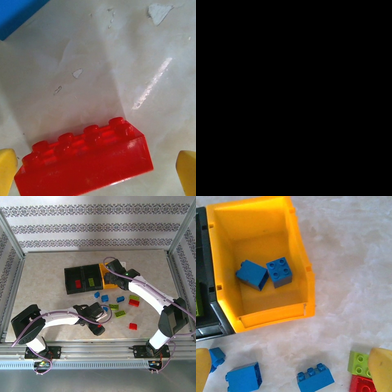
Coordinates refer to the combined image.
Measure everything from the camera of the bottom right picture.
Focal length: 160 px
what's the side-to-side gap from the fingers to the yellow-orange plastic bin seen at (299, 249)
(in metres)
Right 0.014 metres
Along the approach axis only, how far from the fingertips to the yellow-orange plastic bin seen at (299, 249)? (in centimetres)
14.8 centimetres
